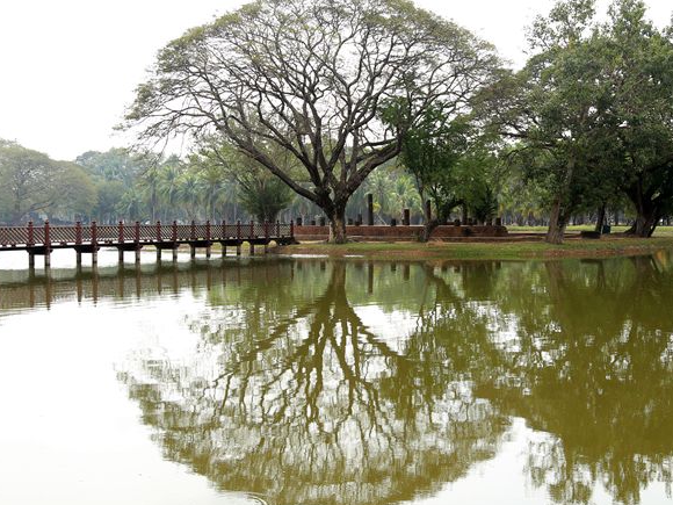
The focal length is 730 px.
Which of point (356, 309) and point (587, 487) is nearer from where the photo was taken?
point (587, 487)

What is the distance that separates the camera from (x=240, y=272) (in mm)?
33314

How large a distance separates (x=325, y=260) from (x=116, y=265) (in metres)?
11.3

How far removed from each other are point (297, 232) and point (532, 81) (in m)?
22.1

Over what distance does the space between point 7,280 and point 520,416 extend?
26.5m

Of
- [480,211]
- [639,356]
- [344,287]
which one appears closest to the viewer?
[639,356]

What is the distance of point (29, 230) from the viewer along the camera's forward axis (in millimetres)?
37705

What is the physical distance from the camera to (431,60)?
139ft

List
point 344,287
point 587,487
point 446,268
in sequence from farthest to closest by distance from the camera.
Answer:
point 446,268 → point 344,287 → point 587,487

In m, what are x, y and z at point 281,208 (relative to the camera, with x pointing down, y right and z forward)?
(-3.59, -4.47, 60.07)

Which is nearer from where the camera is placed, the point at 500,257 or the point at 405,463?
the point at 405,463

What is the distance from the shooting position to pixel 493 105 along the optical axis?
1738 inches

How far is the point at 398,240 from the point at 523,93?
44.8 ft

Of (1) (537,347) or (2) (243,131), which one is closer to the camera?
(1) (537,347)

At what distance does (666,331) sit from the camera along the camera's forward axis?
14.6 m

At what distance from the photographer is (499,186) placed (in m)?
54.7

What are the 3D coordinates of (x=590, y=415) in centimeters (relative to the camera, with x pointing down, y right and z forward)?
(198, 309, 881)

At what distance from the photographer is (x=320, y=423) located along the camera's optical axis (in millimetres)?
8889

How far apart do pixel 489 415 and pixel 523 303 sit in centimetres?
1123

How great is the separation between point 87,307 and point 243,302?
4.21 meters

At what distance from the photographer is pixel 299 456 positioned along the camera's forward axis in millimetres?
7721

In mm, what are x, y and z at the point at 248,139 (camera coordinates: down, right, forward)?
(-6844, -5314, 44997)

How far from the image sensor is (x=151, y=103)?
4266cm
